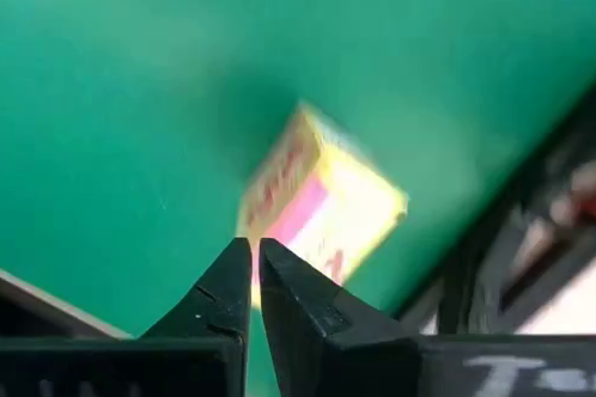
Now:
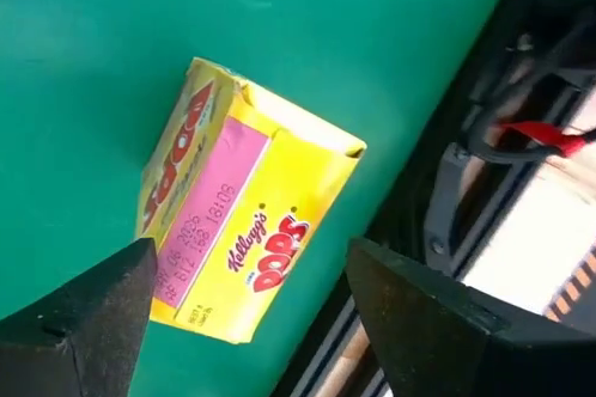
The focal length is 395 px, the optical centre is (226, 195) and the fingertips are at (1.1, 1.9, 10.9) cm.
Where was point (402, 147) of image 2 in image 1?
[474, 203]
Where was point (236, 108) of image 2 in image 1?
[317, 168]
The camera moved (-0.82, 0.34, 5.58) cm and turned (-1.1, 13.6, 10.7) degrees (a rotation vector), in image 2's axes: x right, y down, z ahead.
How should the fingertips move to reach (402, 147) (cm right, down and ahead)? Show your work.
Match in image 1: (474, 203)
Lens distortion: small
Without the rotation = (474, 203) rotated by (1.1, -13.6, -10.7) degrees = (356, 162)
Parallax in x = 356 - 402 = -46 px
Pixels from centre = 356 - 226 = 130 px
Depth = (focal length * move right - pixels from centre * move ahead) / parallax = (395 * (-0.82) - 130 * 5.58) / (-46) = (-323.9 - 725.4) / (-46) = -1049.3 / (-46) = 22.8 cm
Right of the camera = (x - centre x) * depth / focal length = (402 - 226) * 22.8 / 395 = 10.2 cm
Down from the camera = (y - centre y) * depth / focal length = (147 - 195) * 22.8 / 395 = -2.8 cm
From the fingertips = (right, down, depth) - fingertips = (10.2, -2.8, 22.8) - (1.1, 1.9, 10.9) = (9.1, -4.7, 11.9) cm
Between the fingers? no
